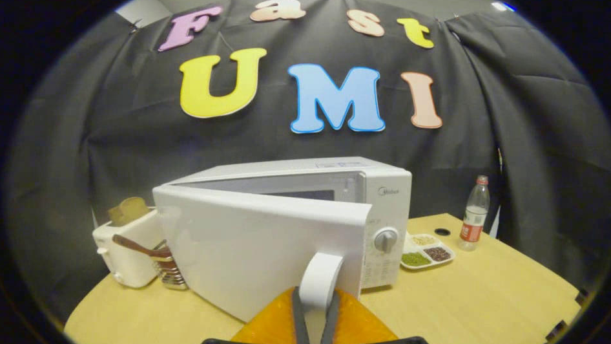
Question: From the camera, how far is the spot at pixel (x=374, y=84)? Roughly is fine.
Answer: 753 mm

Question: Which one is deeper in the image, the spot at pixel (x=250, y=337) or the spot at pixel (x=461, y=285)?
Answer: the spot at pixel (x=461, y=285)

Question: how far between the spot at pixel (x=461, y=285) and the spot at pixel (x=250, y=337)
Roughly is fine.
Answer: 478 mm

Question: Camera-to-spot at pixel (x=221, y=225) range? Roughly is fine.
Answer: 185 mm

